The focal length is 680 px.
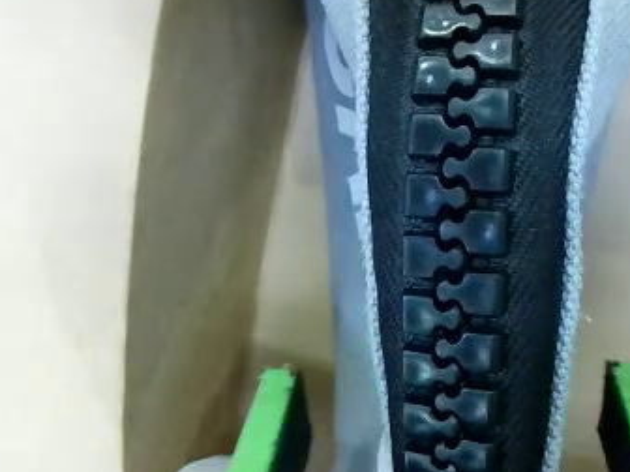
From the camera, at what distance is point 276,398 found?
13.6cm

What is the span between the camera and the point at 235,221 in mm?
176

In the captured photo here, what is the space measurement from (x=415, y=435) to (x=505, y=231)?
30 millimetres

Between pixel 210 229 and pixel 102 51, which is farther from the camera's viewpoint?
pixel 210 229

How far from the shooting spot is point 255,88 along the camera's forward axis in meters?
0.163

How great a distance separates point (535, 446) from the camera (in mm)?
86

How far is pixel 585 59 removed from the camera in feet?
0.257

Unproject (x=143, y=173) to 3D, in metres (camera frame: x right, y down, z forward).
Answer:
(-0.032, -0.011, 0.123)

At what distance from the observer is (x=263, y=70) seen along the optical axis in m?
0.163

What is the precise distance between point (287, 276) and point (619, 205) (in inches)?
3.95

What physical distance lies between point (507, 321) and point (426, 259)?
0.013 meters

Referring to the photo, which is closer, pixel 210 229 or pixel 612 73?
pixel 612 73

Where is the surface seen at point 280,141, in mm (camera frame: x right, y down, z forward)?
(-10, -27, 192)

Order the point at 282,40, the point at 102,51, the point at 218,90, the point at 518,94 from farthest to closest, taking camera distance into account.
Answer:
the point at 282,40
the point at 218,90
the point at 102,51
the point at 518,94

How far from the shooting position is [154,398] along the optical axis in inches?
6.04

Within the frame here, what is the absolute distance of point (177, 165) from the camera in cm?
13.6

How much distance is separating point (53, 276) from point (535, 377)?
95 millimetres

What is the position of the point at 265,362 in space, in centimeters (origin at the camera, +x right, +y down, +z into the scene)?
(-1.7, 4.1, 21.9)

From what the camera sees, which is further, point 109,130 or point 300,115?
point 300,115

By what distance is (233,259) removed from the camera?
0.182 metres

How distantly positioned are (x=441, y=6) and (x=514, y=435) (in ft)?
0.187

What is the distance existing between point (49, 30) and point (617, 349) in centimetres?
17.4

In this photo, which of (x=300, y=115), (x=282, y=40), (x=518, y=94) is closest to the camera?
(x=518, y=94)
